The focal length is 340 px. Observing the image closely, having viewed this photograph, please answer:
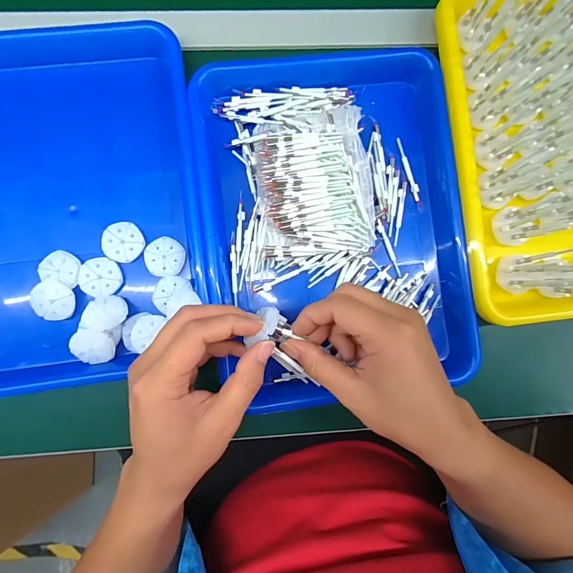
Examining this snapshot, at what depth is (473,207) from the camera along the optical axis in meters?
0.323

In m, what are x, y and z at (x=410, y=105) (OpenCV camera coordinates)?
(0.127, -0.187, 0.352)

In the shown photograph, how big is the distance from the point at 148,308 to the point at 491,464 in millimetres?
321

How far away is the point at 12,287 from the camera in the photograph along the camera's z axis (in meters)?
0.326

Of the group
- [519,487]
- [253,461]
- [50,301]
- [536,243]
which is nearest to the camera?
[519,487]

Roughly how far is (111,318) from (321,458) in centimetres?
28.4

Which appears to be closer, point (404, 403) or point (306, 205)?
point (404, 403)

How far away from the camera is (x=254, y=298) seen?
344mm

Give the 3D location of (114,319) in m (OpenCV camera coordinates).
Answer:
(-0.158, 0.030, 0.314)

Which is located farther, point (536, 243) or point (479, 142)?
point (536, 243)

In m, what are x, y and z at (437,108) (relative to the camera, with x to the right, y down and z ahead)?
(0.149, -0.175, 0.337)

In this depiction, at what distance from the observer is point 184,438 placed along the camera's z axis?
0.229 meters

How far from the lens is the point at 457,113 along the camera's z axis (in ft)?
1.073

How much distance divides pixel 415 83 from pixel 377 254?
17.8 centimetres

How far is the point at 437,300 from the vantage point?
13.75 inches

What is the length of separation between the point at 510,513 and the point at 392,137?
36.0 cm

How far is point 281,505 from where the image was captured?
14.19 inches

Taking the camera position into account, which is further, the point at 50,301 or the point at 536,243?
the point at 536,243

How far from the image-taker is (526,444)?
1.840 feet

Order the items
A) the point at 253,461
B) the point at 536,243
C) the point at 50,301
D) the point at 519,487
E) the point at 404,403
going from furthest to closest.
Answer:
the point at 253,461, the point at 536,243, the point at 50,301, the point at 519,487, the point at 404,403

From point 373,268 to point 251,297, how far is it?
0.416 feet

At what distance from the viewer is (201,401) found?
246 mm

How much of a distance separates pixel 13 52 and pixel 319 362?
0.405m
